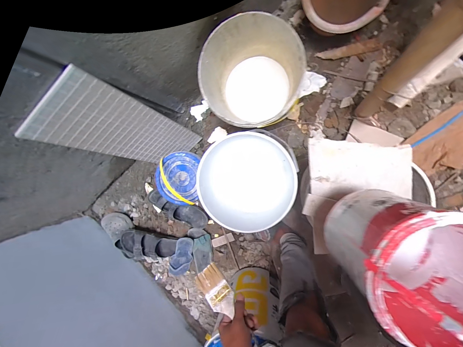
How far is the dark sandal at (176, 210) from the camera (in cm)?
100.9
